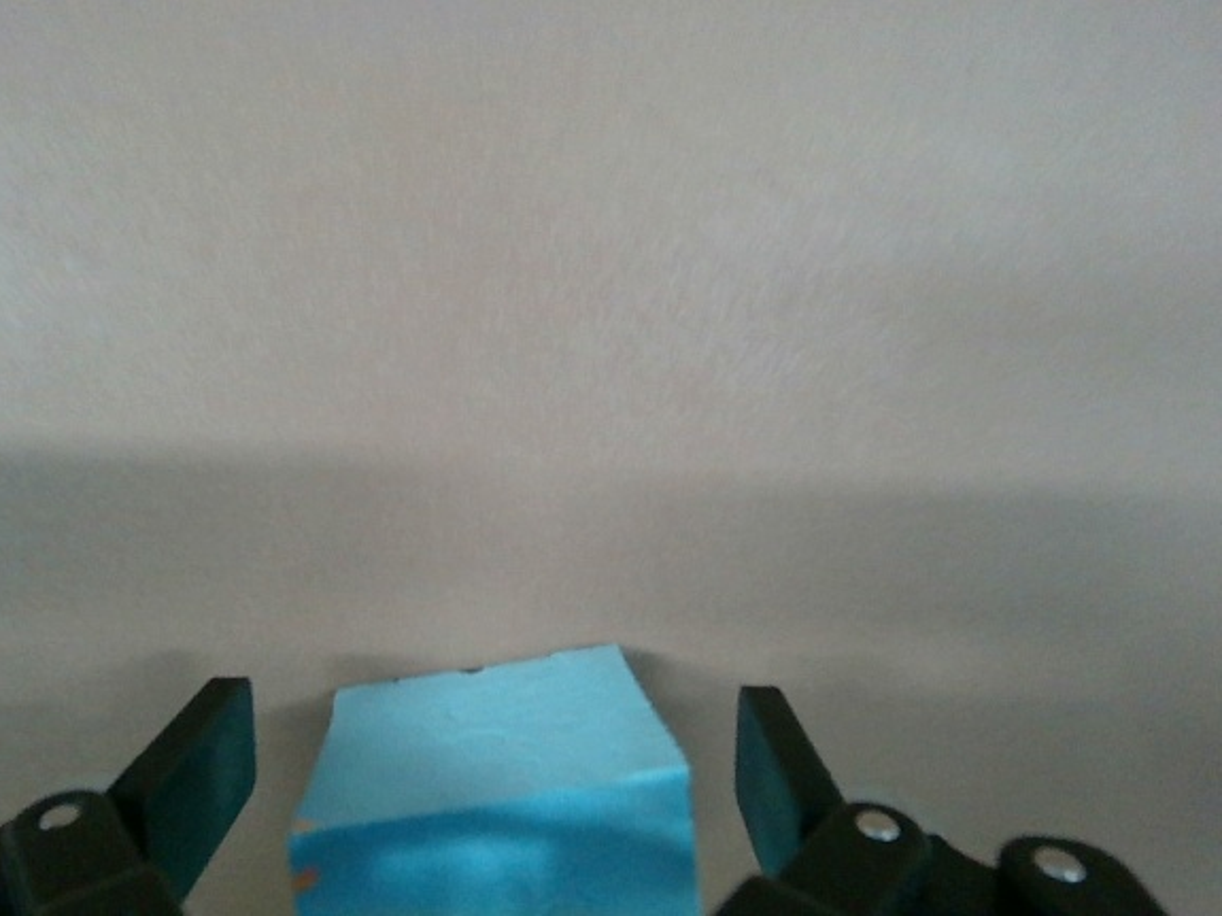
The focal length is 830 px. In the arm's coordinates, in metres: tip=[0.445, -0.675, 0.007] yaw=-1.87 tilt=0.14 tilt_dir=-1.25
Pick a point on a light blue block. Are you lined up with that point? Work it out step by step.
Light blue block: pixel (506, 789)
Where the gripper would land: (496, 726)
Gap right in the image ≈ 0.000 m
Gap up in the image ≈ 0.003 m
Image right, in the arm's axes = (cos(yaw), sin(yaw)) = (cos(-1.87), sin(-1.87)) = (-0.295, -0.956)
Image up, in the arm's axes = (-sin(yaw), cos(yaw)) = (0.956, -0.295)
Move = gap right × image right + gap up × image up = 0.000 × (-0.295, -0.956) + 0.003 × (0.956, -0.295) = (0.003, -0.001) m
Target = tip + move = (0.445, -0.675) + (0.003, -0.001) = (0.448, -0.676) m
Length of the move = √(0.003² + (-0.001)²) = 0.003 m
Lined up (within 0.02 m)? 0.003 < 0.02, so yes
